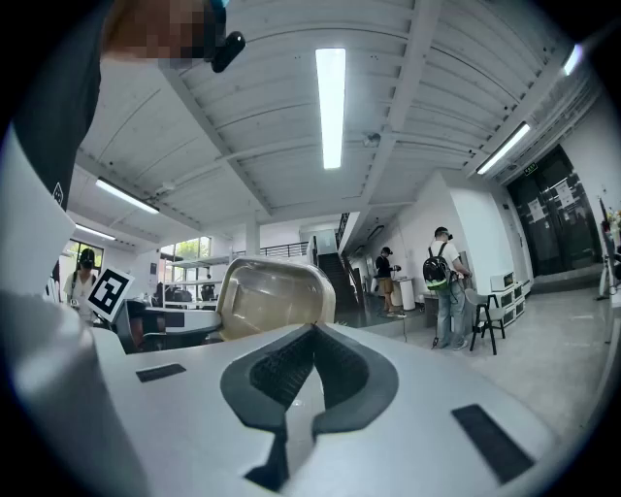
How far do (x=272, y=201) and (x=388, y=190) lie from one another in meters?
2.516

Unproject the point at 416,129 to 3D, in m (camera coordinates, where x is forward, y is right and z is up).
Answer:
(1.442, 1.445, 1.712)

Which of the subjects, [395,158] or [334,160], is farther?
[395,158]

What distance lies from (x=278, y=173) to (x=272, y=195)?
0.623 m

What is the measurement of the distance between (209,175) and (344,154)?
2162 millimetres

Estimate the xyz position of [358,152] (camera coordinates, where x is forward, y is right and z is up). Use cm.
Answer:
(192.6, 68.1, 149.6)

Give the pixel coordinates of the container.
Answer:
(272,295)

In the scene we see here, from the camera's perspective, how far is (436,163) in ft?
6.611

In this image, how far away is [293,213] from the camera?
10.336ft

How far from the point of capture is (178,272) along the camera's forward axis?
6.183 meters

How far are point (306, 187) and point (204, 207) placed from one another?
87.58 inches

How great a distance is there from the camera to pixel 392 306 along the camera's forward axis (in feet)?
11.003

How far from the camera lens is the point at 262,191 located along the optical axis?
258.0 cm

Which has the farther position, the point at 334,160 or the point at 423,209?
the point at 423,209

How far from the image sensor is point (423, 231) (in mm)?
2842

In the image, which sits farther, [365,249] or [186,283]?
[365,249]

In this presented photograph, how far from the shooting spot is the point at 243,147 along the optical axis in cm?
160.8

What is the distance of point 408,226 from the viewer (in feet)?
11.127
